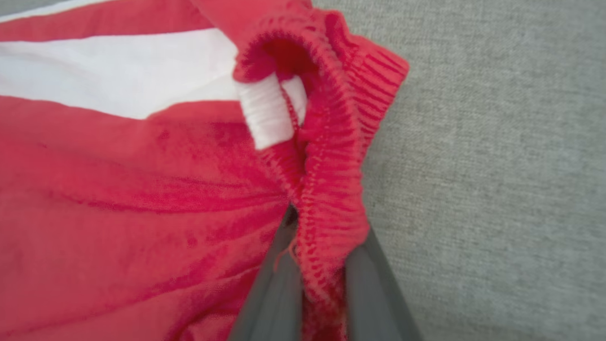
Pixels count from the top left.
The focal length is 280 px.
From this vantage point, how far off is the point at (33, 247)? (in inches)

4.4

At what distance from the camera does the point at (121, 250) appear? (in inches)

4.1

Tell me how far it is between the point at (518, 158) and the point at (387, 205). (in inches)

1.8

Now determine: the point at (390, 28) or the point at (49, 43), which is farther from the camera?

point at (49, 43)

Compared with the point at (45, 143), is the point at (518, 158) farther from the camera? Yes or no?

No.

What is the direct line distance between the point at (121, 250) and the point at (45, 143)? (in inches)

2.4

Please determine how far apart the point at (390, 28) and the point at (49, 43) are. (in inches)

6.3

